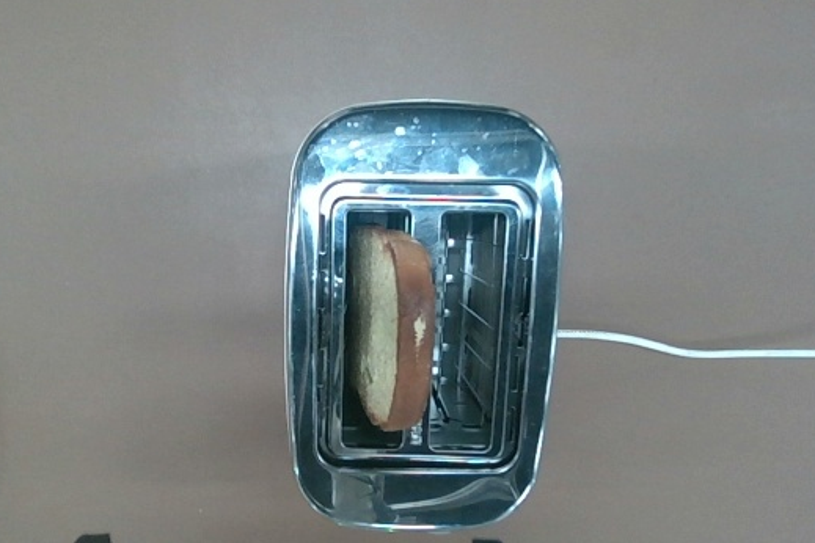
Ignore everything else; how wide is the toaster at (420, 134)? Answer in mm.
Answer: Close to 154 millimeters.
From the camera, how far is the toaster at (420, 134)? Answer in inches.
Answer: Around 13 inches.
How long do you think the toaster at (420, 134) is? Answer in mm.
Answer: I'd say 249 millimeters.
